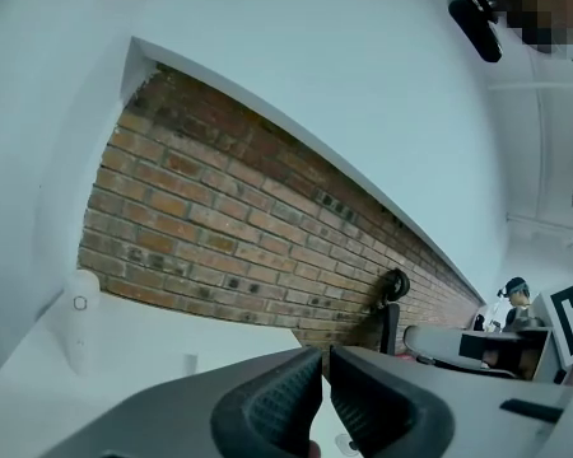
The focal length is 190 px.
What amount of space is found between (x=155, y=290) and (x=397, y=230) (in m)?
1.166

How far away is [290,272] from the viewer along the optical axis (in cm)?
76.3

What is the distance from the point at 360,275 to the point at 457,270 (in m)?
1.200

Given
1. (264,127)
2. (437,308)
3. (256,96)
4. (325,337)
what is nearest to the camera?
(256,96)

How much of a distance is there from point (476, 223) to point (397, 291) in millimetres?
1099

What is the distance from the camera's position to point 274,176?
67.9cm

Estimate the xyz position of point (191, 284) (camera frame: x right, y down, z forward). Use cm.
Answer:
(-32.7, 17.9, 62.4)

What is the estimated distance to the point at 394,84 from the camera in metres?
0.597

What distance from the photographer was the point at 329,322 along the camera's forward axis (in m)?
0.894

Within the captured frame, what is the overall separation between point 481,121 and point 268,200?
1.706m

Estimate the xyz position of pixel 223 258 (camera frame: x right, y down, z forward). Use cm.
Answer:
(-21.7, 9.9, 65.5)

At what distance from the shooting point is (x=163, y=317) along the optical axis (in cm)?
55.5

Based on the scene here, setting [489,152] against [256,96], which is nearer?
[256,96]

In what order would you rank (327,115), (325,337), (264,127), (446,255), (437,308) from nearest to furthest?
(327,115)
(264,127)
(325,337)
(446,255)
(437,308)

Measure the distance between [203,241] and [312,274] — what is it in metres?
0.452

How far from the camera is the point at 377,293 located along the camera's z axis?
1011 mm

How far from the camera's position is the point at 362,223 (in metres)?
0.869

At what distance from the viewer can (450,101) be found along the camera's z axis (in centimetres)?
74.0

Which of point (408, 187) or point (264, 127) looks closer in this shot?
point (264, 127)

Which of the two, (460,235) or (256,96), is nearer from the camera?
(256,96)

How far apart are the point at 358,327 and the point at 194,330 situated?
0.889 m

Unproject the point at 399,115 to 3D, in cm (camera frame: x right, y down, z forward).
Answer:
(42.3, -47.2, 63.6)

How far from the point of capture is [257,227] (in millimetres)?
685
